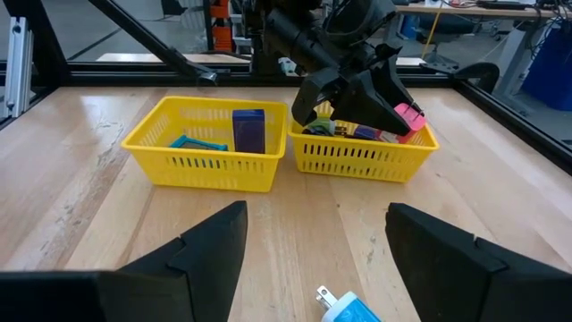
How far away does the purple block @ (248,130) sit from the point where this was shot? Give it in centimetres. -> The depth is 31.0 centimetres.
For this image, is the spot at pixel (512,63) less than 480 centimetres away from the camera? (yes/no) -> Yes
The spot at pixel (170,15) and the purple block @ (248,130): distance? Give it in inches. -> Somewhere around 143.8 inches.
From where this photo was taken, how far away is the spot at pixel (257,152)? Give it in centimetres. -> Maybe 32.4 centimetres.
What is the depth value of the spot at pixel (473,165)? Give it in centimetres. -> Somewhere near 35.8 centimetres.
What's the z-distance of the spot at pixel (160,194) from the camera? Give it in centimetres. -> It's about 29.4 centimetres away.
